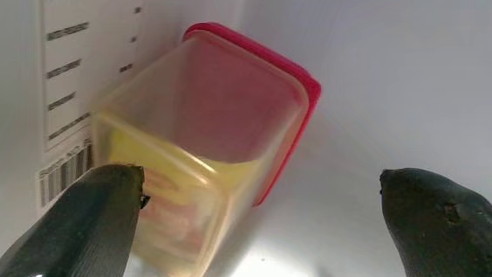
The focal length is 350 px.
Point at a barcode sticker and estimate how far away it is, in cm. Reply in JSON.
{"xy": [59, 176], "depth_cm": 11.4}
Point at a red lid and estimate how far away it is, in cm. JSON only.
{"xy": [253, 45], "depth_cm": 17.0}
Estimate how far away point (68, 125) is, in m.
0.107
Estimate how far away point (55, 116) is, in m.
0.100
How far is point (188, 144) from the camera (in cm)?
11.6
